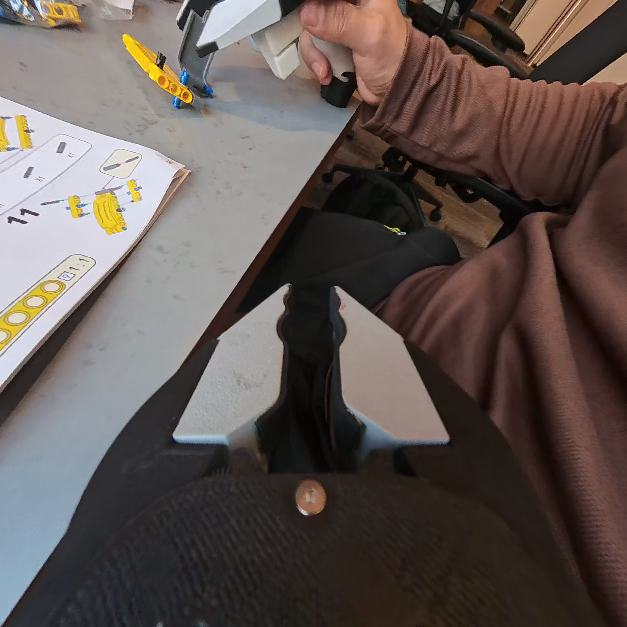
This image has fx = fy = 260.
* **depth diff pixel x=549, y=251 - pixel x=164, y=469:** 12.4 cm.
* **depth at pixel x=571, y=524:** 10.9 cm.
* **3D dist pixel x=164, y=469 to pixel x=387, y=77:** 33.4 cm.
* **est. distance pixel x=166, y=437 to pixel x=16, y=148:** 18.2 cm.
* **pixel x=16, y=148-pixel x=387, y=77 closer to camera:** Pixel x=16, y=148.
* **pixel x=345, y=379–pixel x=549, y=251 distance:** 19.4 cm.
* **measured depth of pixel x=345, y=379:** 7.9 cm.
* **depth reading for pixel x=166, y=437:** 6.4 cm.
